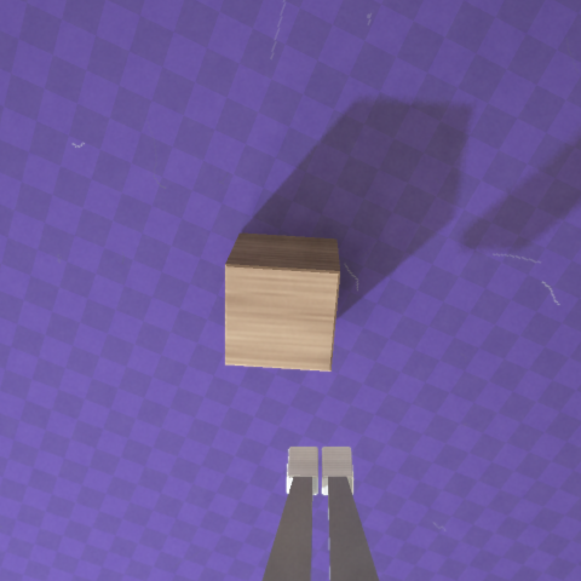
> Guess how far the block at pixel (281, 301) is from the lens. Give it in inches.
6.9
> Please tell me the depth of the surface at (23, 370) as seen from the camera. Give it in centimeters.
22.9
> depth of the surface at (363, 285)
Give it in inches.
8.2
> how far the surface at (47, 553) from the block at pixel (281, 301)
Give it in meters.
0.191
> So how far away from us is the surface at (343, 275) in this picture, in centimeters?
20.7
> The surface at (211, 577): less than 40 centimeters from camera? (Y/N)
Y
